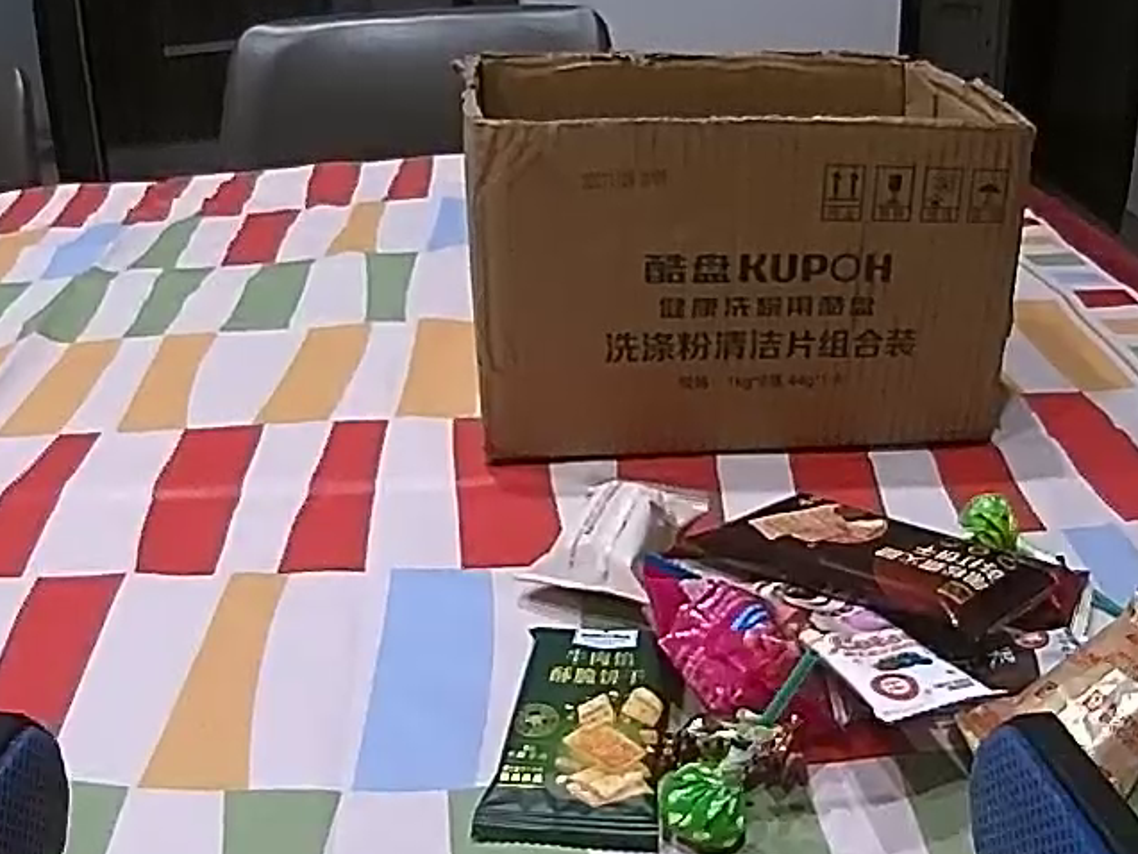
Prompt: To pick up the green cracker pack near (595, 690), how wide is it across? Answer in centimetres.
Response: 4.6

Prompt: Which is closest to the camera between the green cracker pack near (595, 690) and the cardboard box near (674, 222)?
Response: green cracker pack

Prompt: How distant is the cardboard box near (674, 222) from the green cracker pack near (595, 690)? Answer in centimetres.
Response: 18.8

